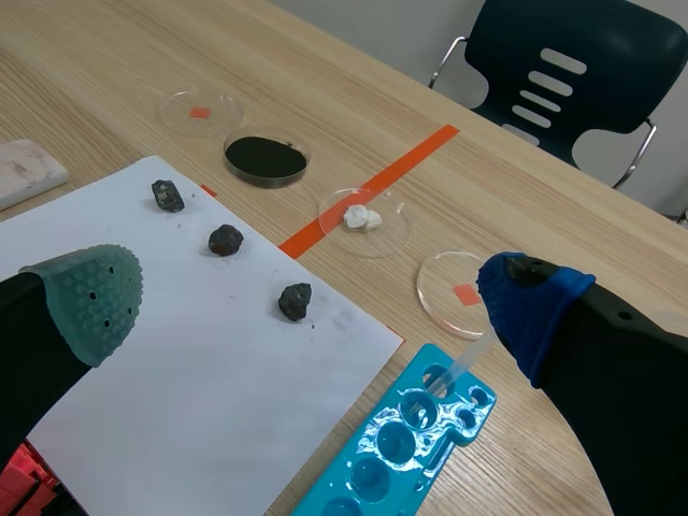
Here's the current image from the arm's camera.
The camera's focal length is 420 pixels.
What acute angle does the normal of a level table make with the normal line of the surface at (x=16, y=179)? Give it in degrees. 4
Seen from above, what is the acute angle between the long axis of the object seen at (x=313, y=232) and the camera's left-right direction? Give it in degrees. 51
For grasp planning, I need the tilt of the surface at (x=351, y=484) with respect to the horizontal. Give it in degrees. 2
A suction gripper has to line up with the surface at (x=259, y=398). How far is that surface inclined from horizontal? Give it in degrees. 1
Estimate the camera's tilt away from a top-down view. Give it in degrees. 41
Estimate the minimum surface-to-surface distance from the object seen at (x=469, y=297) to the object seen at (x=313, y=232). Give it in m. 0.122
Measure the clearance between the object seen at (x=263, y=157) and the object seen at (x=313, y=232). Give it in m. 0.047
